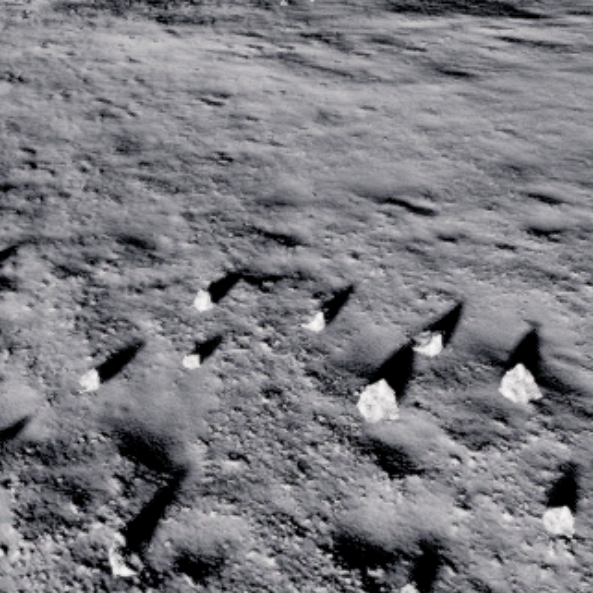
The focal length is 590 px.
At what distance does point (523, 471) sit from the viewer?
18.0 feet

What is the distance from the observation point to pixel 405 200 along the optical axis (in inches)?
382

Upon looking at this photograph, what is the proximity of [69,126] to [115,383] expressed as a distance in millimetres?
8501

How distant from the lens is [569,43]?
1626 cm

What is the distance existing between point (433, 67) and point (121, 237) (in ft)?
32.5

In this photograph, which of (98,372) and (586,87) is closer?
(98,372)

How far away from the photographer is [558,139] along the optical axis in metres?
11.4

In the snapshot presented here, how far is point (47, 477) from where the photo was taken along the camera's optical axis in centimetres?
544

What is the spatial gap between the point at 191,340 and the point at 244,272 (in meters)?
1.53

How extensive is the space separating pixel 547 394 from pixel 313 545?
9.73 ft

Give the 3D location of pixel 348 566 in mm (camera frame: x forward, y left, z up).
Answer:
(4757, -394, -2174)

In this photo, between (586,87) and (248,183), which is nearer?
(248,183)

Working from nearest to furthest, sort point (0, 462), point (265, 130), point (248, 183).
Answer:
point (0, 462) < point (248, 183) < point (265, 130)

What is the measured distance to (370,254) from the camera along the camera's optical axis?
27.8 ft

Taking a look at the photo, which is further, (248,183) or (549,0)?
(549,0)

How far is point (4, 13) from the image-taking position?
22.8 meters

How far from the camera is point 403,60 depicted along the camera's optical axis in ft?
51.9

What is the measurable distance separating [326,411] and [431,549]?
1.70 m

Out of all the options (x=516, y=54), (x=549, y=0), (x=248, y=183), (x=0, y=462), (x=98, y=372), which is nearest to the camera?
(x=0, y=462)

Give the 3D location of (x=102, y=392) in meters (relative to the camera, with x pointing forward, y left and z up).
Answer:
(6.34, 2.17, -1.07)

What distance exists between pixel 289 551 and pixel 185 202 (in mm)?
6490

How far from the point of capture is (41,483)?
5388 mm

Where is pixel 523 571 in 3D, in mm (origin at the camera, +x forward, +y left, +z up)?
(4739, -1746, -2155)
